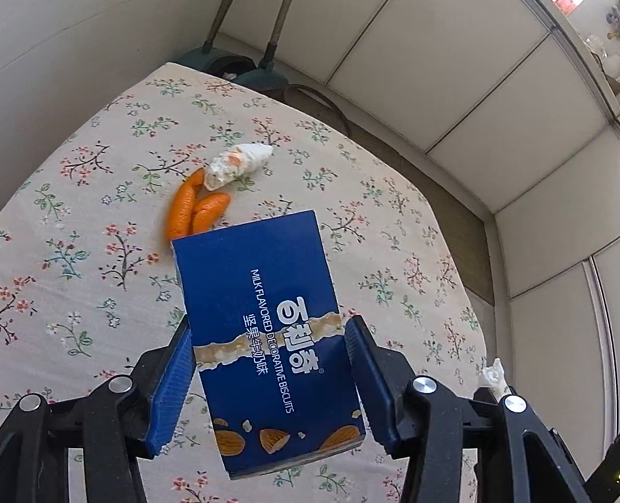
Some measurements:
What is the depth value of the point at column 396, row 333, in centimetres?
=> Somewhere near 34.7 cm.
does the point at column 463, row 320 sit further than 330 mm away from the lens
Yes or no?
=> yes
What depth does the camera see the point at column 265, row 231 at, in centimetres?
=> 11.5 cm, roughly.
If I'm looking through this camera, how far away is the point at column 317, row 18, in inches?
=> Approximately 28.2 in.
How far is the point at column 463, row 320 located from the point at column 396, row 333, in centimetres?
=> About 15.7 cm.
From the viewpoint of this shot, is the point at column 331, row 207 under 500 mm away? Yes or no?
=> yes
